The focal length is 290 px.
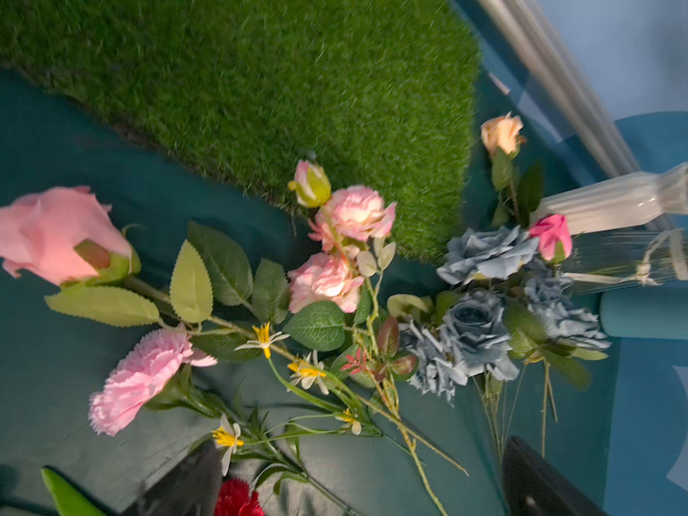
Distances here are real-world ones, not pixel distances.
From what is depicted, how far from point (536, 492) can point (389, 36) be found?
1.181ft

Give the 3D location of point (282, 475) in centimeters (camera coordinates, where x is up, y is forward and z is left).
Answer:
(-17.8, 24.4, 5.3)

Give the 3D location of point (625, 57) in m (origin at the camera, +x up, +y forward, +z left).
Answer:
(0.231, 0.354, -0.349)

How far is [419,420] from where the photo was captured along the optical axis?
0.320 meters

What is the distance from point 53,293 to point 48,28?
150 millimetres

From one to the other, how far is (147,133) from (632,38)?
514mm

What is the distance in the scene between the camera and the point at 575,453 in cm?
48.3

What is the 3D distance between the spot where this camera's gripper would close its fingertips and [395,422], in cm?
22.8

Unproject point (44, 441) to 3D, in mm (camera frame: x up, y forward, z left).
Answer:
(-108, 185, 188)

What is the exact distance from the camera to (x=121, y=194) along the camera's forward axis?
21.0 centimetres

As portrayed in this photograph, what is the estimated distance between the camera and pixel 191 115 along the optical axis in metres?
0.225

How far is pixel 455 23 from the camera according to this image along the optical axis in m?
0.347

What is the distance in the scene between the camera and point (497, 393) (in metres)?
0.345

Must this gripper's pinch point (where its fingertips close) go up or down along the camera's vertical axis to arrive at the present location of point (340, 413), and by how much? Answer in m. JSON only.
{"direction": "down", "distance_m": 0.080}

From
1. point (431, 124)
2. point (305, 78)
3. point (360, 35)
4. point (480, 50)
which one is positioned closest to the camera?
point (305, 78)

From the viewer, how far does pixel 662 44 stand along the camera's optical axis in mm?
330

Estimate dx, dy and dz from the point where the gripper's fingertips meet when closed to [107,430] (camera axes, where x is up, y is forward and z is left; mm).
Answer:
(-36, 76, 141)

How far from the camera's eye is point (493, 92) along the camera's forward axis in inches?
15.58

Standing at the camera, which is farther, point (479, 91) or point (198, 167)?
point (479, 91)

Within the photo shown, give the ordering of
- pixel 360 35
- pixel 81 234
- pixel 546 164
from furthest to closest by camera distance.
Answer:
pixel 546 164 > pixel 360 35 > pixel 81 234

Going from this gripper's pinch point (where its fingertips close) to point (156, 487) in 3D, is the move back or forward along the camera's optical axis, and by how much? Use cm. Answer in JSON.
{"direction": "back", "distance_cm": 2.9}

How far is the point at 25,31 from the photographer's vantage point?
19.0 cm

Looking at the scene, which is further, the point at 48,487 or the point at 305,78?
the point at 305,78

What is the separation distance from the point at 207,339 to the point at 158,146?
133 millimetres

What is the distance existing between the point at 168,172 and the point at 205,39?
9.7 cm

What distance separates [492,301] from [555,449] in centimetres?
38.0

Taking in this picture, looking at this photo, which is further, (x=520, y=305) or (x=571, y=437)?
(x=571, y=437)
